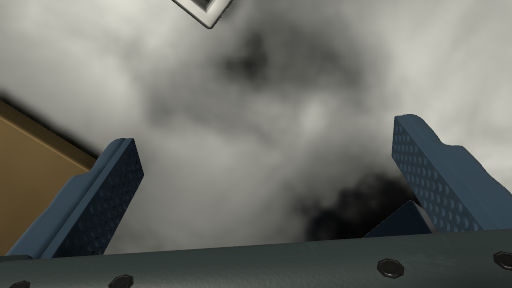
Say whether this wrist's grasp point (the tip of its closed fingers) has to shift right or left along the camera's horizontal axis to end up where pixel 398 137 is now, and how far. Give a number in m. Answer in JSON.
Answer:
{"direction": "right", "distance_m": 0.054}

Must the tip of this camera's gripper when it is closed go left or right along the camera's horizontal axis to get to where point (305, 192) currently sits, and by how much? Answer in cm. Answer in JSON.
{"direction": "right", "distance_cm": 2.5}

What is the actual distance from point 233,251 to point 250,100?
117 millimetres

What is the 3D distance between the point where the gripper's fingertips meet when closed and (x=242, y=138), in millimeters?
33

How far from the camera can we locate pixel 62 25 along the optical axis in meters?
0.17

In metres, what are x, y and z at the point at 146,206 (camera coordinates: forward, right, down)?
(0.216, -0.063, 0.036)

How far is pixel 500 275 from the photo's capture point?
64 mm

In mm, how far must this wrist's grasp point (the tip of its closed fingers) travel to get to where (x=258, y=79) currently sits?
36

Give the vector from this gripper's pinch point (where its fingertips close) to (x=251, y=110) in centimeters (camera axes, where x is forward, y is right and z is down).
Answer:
(2.3, -0.6, -1.8)

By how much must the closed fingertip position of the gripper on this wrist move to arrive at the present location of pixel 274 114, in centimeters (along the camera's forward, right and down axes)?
(2.4, 0.6, -1.6)

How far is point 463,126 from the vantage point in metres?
0.19

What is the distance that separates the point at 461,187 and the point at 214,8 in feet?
0.36

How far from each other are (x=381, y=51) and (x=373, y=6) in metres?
0.02

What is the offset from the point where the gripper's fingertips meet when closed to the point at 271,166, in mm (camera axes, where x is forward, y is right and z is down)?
(38, 5, 11)

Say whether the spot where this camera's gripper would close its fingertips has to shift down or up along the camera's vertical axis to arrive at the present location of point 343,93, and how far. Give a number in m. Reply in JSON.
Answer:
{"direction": "up", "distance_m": 0.026}

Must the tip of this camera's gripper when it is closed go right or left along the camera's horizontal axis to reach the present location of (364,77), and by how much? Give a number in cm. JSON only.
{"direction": "right", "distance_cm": 4.9}

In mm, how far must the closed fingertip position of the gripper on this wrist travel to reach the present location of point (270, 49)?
46

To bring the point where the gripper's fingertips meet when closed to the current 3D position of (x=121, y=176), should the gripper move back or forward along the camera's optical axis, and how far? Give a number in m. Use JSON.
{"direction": "back", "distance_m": 0.018}

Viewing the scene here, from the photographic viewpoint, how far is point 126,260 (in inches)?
3.02

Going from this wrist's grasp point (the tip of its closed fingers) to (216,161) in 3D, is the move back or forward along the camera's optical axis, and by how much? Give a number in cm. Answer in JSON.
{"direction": "forward", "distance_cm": 3.7}
